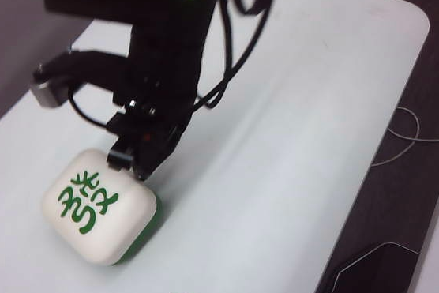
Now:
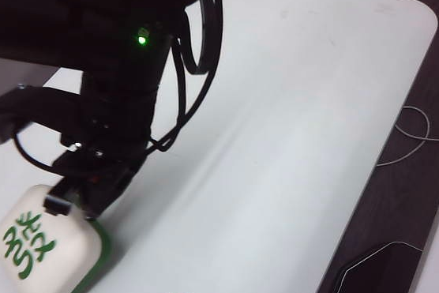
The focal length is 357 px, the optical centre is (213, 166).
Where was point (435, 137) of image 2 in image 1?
[424, 137]
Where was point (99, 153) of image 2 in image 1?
moved
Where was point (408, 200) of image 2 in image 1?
[399, 201]
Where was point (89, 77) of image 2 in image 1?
moved
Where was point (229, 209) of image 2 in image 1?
[223, 214]
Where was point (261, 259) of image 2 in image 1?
[256, 264]
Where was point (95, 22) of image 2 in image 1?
moved
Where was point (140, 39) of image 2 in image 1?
moved
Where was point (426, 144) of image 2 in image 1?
[416, 145]
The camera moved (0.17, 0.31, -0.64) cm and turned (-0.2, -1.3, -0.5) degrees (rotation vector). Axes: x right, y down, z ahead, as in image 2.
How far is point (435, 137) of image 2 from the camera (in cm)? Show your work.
Same point in image 1: (424, 137)
Lens distortion: small
Without the rotation = (424, 137) rotated by (0.2, 1.3, 0.5) degrees = (435, 137)
Shift in x = 435 - 435 = 0 px, too small to triangulate
Depth by eye ≈ 115.0 cm
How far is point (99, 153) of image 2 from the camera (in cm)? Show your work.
Same point in image 1: it moved, so can't triangulate
Depth by eye ≈ 27.3 cm
